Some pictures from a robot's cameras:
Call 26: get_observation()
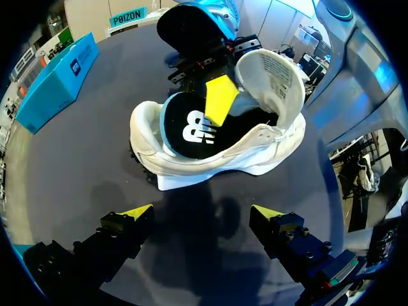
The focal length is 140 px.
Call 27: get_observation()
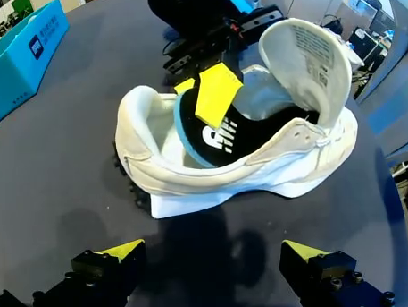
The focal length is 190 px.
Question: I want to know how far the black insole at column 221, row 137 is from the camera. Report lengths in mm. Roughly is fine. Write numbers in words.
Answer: One hundred thirty-three millimetres.

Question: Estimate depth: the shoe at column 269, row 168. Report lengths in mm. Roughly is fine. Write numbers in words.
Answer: One hundred thirty-one millimetres.

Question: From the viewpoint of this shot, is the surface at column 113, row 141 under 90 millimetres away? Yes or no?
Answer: No.

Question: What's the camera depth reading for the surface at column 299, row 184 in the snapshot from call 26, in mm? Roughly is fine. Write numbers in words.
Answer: Two hundred thirteen millimetres.

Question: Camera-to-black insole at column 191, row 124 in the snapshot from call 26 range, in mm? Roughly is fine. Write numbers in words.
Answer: One hundred twenty-one millimetres.

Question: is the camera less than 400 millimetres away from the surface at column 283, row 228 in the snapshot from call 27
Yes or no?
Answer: Yes.

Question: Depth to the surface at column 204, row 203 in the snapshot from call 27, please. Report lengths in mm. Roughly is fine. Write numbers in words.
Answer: One hundred eighty-five millimetres.

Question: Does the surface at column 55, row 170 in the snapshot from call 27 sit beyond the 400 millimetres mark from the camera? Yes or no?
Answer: No.

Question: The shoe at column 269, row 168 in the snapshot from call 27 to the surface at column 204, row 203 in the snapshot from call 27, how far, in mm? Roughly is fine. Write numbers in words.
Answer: Eighty-two millimetres.

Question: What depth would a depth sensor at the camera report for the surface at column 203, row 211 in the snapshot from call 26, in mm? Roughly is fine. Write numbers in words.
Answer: One hundred eighty-six millimetres.

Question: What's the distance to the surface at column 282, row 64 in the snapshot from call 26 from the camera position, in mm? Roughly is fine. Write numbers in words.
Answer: Seventy-three millimetres.

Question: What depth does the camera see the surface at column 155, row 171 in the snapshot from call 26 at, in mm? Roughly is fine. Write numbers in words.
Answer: One hundred twenty-nine millimetres.

